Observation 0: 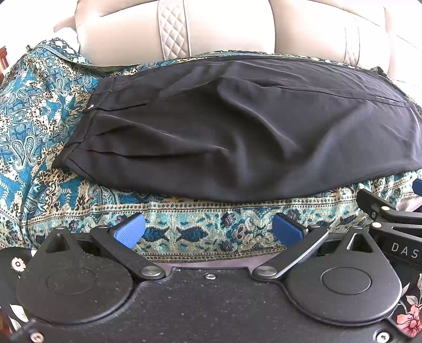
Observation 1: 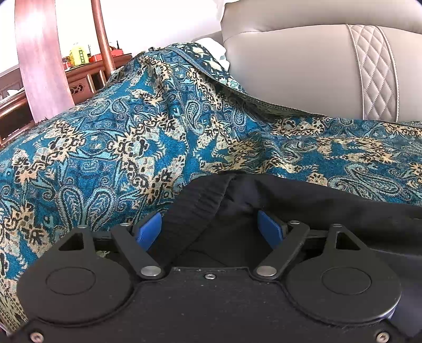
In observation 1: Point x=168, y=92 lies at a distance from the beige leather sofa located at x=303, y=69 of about 27.4 centimetres.
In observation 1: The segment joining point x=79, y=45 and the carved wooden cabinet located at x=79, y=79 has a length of 28.2 centimetres.
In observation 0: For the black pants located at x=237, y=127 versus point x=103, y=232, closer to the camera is point x=103, y=232.
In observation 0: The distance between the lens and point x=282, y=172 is 24.6 centimetres.
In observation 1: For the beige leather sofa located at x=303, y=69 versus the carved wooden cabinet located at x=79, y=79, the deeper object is the carved wooden cabinet.
